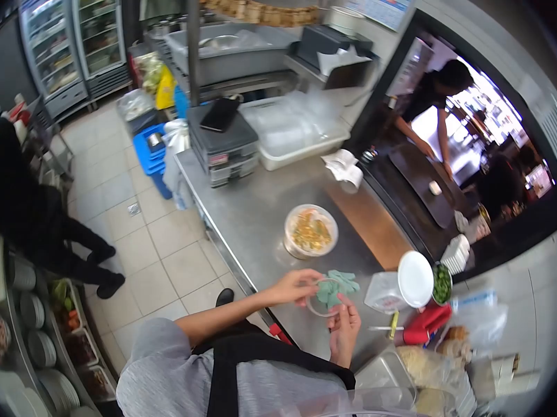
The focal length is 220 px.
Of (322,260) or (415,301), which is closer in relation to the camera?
(415,301)

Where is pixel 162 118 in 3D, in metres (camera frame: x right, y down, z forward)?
(-0.974, -0.777, 1.512)

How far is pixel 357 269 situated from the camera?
0.643 m

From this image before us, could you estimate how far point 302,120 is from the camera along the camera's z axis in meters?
0.701

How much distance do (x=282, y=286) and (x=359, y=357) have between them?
388mm

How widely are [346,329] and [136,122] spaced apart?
1640mm

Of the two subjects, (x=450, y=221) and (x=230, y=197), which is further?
(x=450, y=221)

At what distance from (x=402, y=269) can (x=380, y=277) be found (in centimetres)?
12.6

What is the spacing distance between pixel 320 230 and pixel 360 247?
0.648ft

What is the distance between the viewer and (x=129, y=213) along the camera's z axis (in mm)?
1353

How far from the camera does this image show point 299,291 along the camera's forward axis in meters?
0.408

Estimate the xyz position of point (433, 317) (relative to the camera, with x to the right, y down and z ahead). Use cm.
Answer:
(55.0, 37.5, 53.1)

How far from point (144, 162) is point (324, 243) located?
114.2 centimetres

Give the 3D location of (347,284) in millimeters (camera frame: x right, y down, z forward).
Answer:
(197, 213, 560)

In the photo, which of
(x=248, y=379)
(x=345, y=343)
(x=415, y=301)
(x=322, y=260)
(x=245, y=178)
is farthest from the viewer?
(x=245, y=178)

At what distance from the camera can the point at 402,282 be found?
460 millimetres

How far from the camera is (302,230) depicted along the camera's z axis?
570 mm

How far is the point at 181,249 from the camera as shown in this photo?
1343mm

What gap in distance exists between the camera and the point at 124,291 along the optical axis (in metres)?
1.059

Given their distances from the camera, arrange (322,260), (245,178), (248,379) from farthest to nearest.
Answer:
(245,178)
(322,260)
(248,379)

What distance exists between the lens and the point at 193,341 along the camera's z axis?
1.049ft

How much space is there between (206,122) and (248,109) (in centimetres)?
19.7

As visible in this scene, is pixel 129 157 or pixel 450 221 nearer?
pixel 450 221
